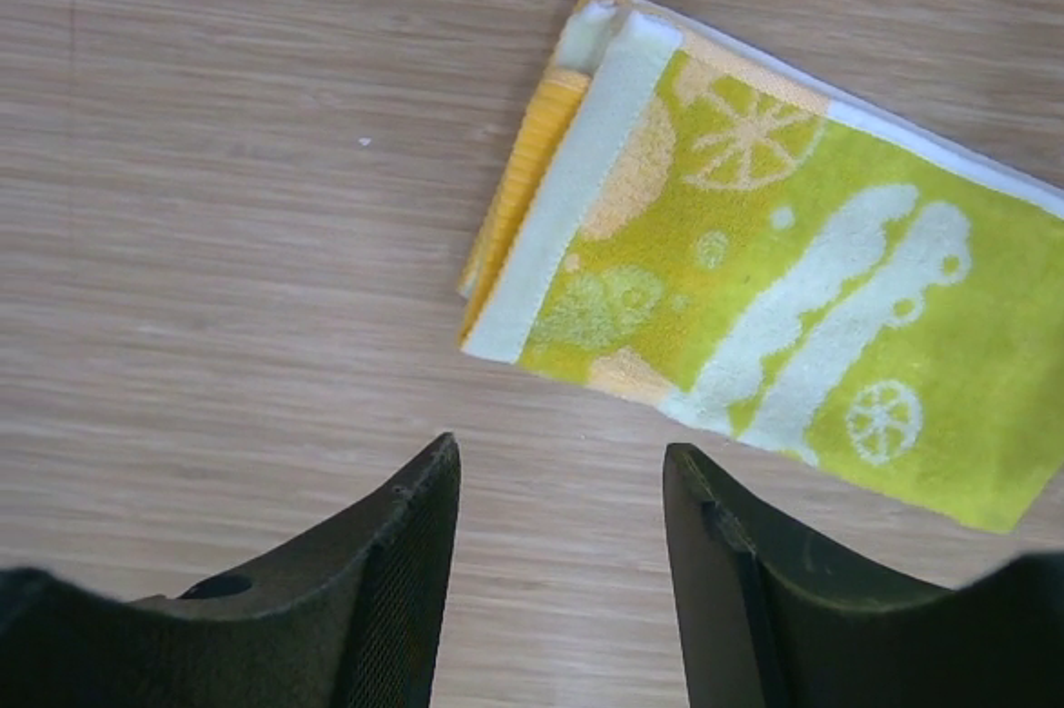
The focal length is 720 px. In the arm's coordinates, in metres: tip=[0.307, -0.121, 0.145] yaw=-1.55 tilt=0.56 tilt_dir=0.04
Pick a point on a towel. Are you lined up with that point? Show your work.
Towel: pixel (719, 244)
Spot straight below the gripper: (573, 319)
Error right in the image ≈ 0.052 m
Error up in the image ≈ 0.027 m
Image right, in the arm's axes = (cos(yaw), sin(yaw)) = (cos(-1.55), sin(-1.55)) = (0.021, -1.000)
Image up, in the arm's axes = (-sin(yaw), cos(yaw)) = (1.000, 0.021)
Move = error right · image right + error up · image up = 0.052 · (0.021, -1.000) + 0.027 · (1.000, 0.021) = (0.028, -0.051) m
New position = tip + move = (0.307, -0.121) + (0.028, -0.051) = (0.335, -0.172) m
Length of the move = √(0.028² + (-0.051)²) = 0.058 m
Lined up (within 0.02 m)? 0.058 ≥ 0.02, so no
